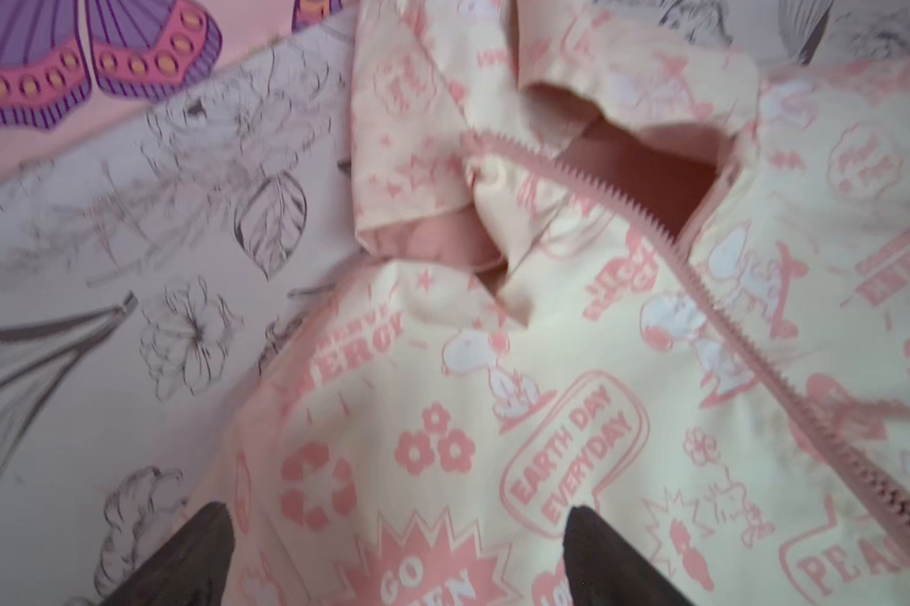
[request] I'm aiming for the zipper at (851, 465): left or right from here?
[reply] Right.
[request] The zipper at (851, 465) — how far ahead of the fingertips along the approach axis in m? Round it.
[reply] Roughly 0.06 m.
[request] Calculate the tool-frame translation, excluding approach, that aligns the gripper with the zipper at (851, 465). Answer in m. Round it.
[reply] Right by 0.19 m, down by 0.05 m.
